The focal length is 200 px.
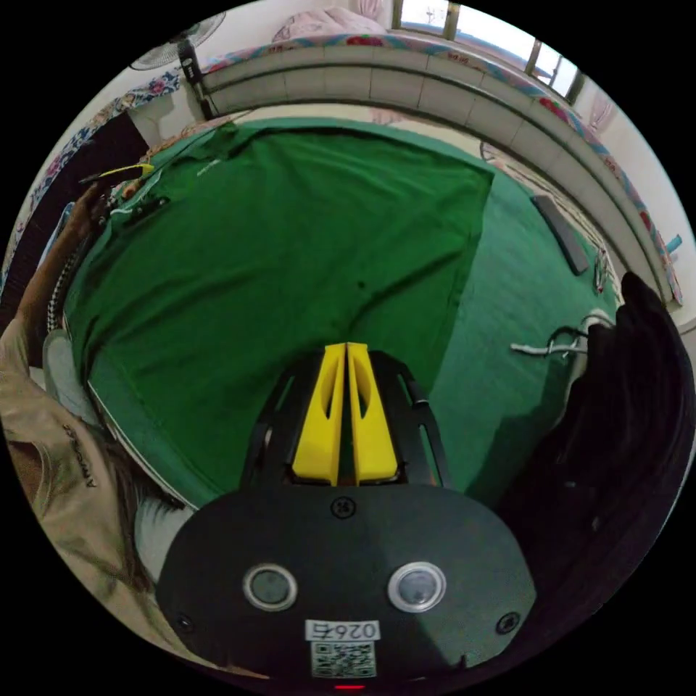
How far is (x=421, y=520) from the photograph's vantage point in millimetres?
41

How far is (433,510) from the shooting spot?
0.043 meters

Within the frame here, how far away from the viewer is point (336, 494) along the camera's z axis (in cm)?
4.8

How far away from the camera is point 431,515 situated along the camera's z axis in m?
0.042

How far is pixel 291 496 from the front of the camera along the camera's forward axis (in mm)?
47
